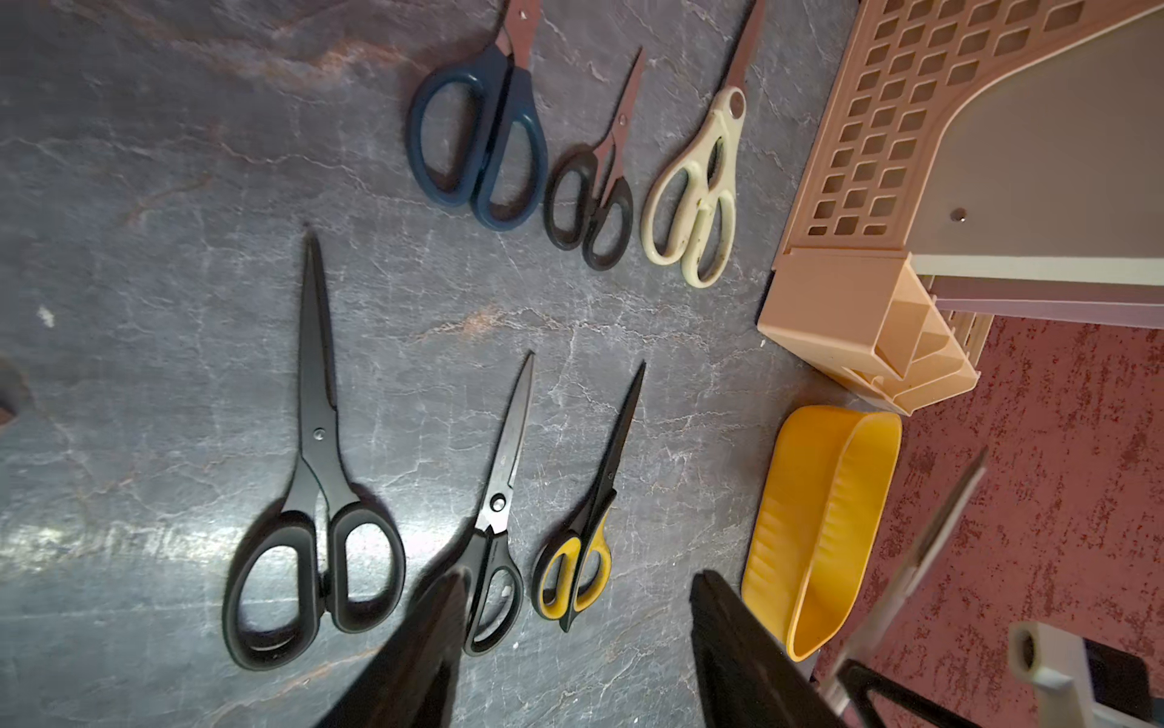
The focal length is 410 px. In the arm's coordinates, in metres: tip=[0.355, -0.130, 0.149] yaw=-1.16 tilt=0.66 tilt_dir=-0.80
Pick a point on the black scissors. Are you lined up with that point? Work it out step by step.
Black scissors: at (596, 203)
Spot straight below the gripper: (415, 412)
Gap right in the image ≈ 0.106 m
Gap up in the image ≈ 0.096 m
Image right, in the arm's axes = (cos(yaw), sin(yaw)) = (cos(-1.16), sin(-1.16)) = (0.399, -0.917)
Image up, in the arm's axes = (-sin(yaw), cos(yaw)) = (0.917, 0.399)
Move = gap right × image right + gap up × image up = 0.106 × (0.399, -0.917) + 0.096 × (0.917, 0.399) = (0.130, -0.059) m
New position = tip + move = (0.355, -0.130) + (0.130, -0.059) = (0.485, -0.189) m
Length of the move = √(0.130² + (-0.059)²) = 0.143 m
Lined up (within 0.02 m)? 0.143 ≥ 0.02, so no
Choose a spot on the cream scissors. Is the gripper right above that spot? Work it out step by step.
Cream scissors: at (717, 142)
Spot straight below the gripper: (415, 412)
Gap right in the image ≈ 0.211 m
Gap up in the image ≈ 0.138 m
Image right, in the arm's axes = (cos(yaw), sin(yaw)) = (cos(-1.16), sin(-1.16)) = (0.399, -0.917)
Image up, in the arm's axes = (-sin(yaw), cos(yaw)) = (0.917, 0.399)
Move = gap right × image right + gap up × image up = 0.211 × (0.399, -0.917) + 0.138 × (0.917, 0.399) = (0.211, -0.138) m
New position = tip + move = (0.355, -0.130) + (0.211, -0.138) = (0.566, -0.268) m
Length of the move = √(0.211² + (-0.138)²) = 0.252 m
Lined up (within 0.02 m)? 0.252 ≥ 0.02, so no
